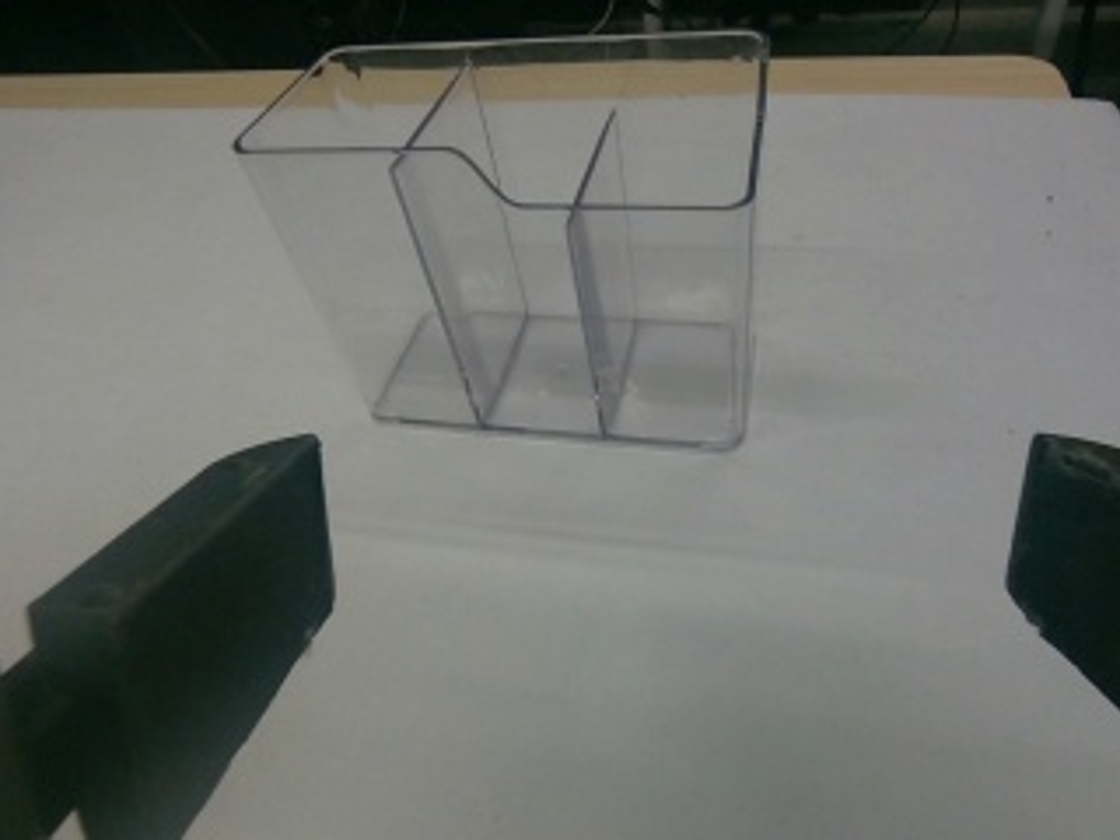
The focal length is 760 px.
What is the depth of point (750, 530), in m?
0.214
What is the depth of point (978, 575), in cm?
19.7
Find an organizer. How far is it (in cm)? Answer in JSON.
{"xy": [551, 180], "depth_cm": 24.2}
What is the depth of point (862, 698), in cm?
18.0
